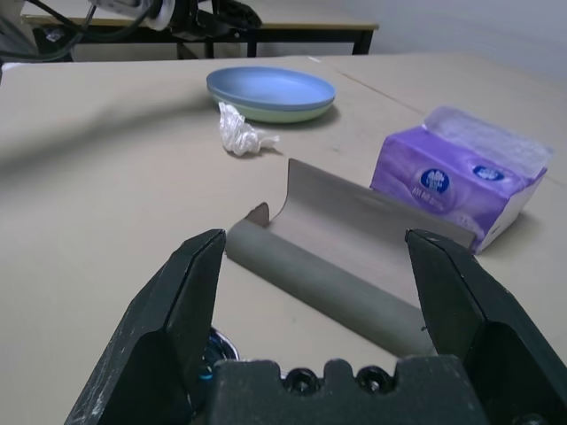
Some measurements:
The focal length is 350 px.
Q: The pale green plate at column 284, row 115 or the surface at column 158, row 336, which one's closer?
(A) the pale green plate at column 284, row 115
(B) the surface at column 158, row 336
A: (B) the surface at column 158, row 336
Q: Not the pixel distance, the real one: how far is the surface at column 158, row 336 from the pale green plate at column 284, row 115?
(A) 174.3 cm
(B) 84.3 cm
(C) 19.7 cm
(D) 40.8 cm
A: (D) 40.8 cm
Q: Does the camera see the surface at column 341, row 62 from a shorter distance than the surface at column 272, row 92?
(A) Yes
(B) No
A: (B) No
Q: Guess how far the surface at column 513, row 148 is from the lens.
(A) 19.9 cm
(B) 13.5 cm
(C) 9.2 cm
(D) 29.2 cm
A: (D) 29.2 cm
